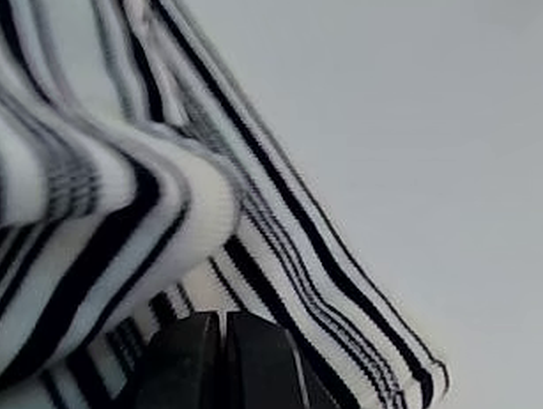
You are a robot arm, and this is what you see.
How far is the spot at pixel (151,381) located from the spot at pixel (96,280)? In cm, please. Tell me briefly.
approx 2.1 centimetres
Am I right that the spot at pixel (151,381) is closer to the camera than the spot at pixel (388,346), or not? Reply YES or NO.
YES.
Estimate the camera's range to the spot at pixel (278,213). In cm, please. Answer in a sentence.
It's 12.8 centimetres away.
